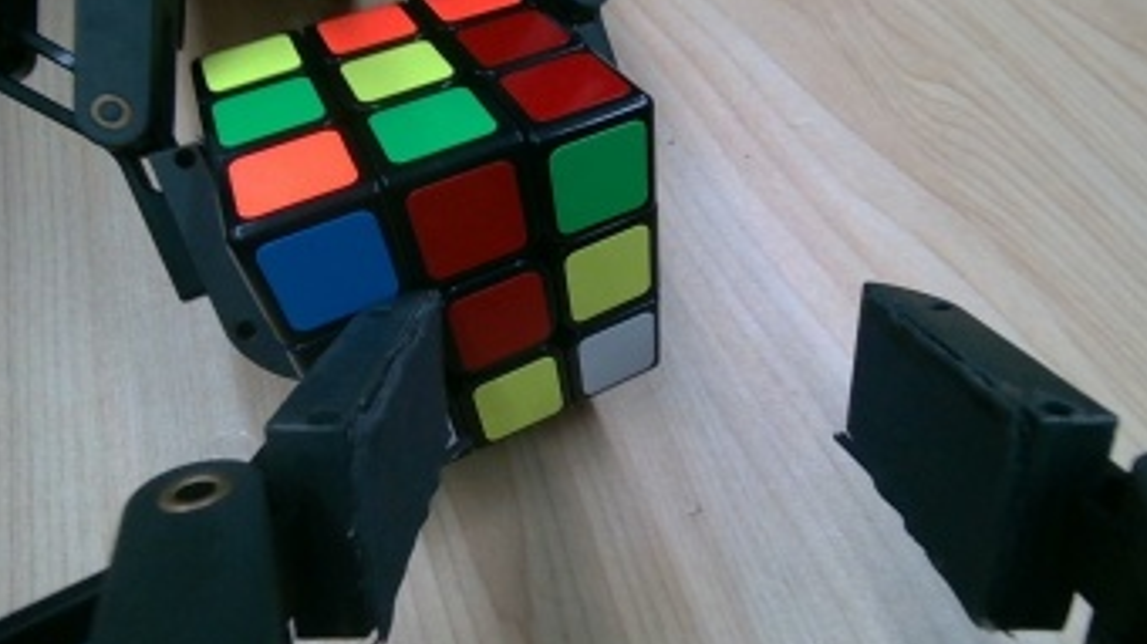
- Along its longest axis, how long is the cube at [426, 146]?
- 7.0 cm.
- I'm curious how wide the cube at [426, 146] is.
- 4.9 cm.
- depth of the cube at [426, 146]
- 8.2 cm.
